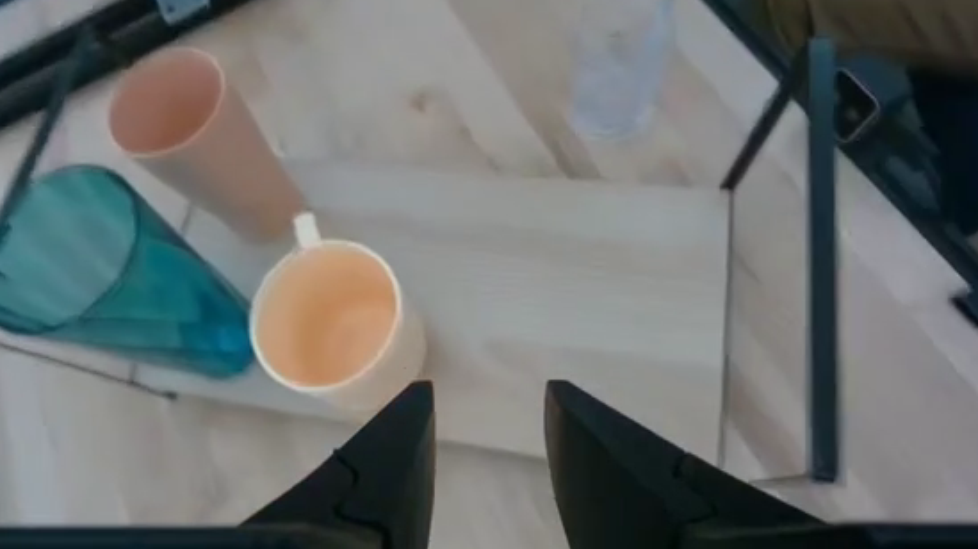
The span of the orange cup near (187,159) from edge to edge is 7 cm.
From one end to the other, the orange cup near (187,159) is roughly 14 cm.
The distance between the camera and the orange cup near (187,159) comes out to 33 cm.
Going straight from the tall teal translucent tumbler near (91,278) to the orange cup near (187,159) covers 8 cm.
